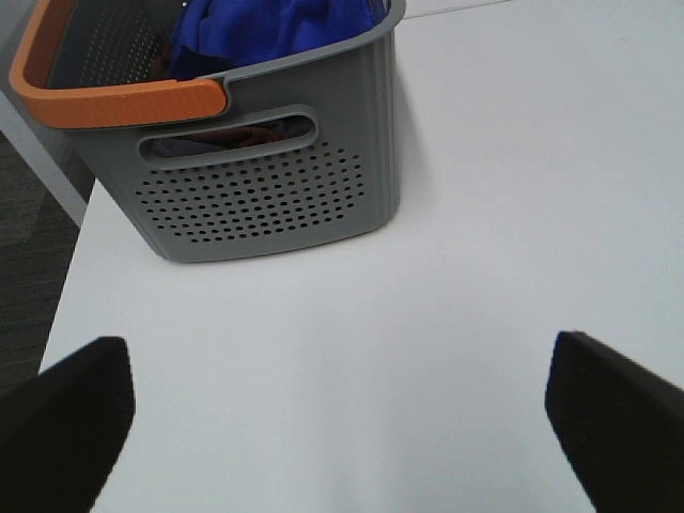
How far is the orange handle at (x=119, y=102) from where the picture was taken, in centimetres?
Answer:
Estimated at 31.5 centimetres.
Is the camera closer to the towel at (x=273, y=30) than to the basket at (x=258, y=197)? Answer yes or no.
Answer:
no
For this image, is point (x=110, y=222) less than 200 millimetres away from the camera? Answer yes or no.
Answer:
no
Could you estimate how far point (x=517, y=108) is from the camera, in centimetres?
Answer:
Estimated at 55.0 centimetres.
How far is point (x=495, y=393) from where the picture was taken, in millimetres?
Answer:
That's 364 millimetres.
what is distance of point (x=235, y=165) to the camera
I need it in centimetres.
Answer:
About 37.3 centimetres.
